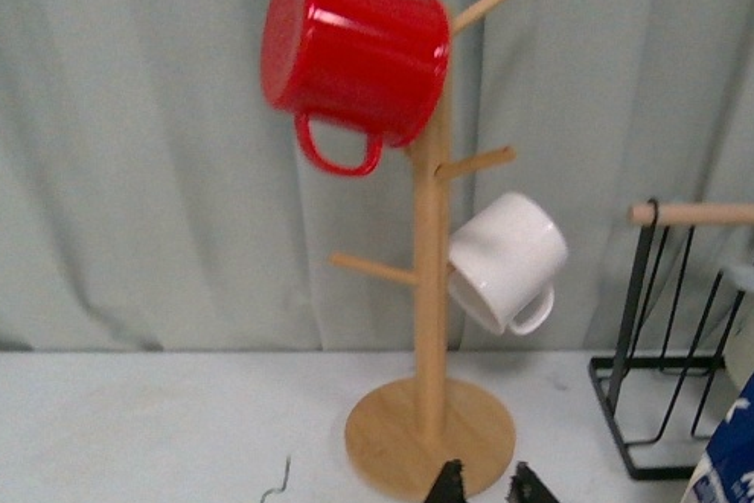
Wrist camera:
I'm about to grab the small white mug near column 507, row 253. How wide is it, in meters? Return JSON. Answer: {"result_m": 0.084}
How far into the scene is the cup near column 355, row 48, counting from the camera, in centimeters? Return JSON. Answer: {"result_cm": 25.6}
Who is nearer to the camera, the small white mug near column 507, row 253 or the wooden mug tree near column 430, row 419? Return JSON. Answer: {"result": "small white mug"}
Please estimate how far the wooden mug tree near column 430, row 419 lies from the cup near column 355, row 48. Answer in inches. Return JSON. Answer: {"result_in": 9.9}
